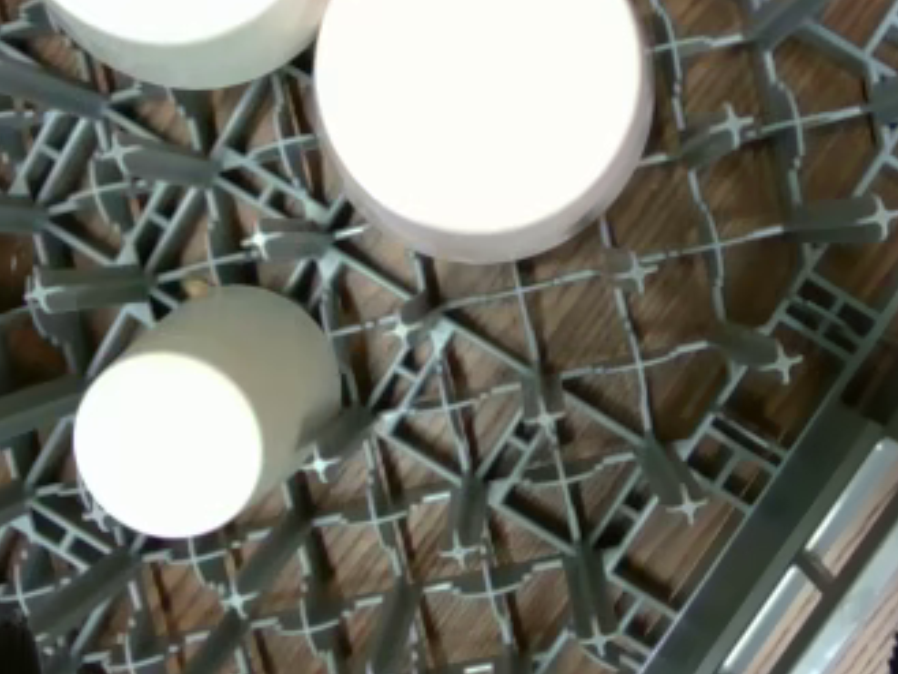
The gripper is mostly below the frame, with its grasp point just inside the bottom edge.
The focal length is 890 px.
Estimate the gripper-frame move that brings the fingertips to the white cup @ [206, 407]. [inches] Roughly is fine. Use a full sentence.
The fingertips will meet the white cup @ [206, 407] after a gripper-frame move of 3in left, 2in down and 6in forward.
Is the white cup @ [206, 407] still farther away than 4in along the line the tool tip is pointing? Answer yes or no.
yes
